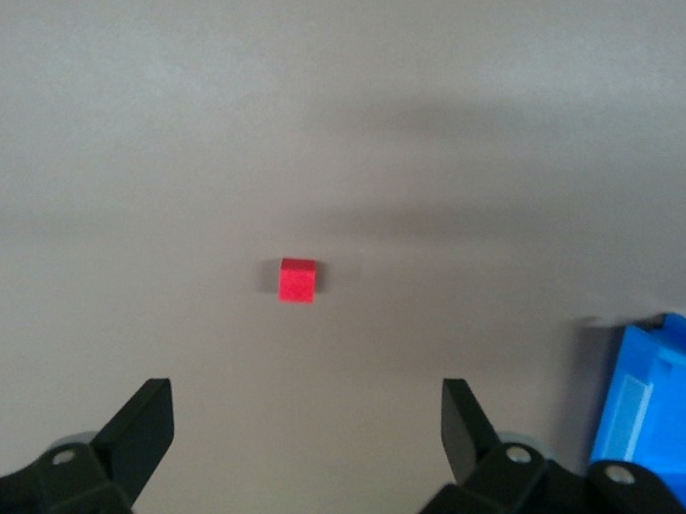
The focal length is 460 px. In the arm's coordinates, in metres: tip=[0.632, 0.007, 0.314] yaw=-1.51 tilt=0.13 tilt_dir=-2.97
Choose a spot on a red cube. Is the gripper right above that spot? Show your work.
Red cube: pixel (298, 272)
Spot straight below the gripper: (322, 230)
Offset right in the image ~ -0.024 m
Offset up in the image ~ -0.037 m
Image right, in the arm's axes = (cos(yaw), sin(yaw)) = (cos(-1.51), sin(-1.51)) = (0.061, -0.998)
Image up, in the arm's axes = (-sin(yaw), cos(yaw)) = (0.998, 0.061)
Move = offset right * image right + offset up * image up = -0.024 * (0.061, -0.998) + (-0.037) * (0.998, 0.061) = (-0.038, 0.022) m
New position = tip + move = (0.632, 0.007) + (-0.038, 0.022) = (0.594, 0.029) m
Distance to move = sqrt((-0.038)**2 + 0.022**2) = 0.044 m
Lined up (within 0.02 m)? 0.044 >= 0.02, so no
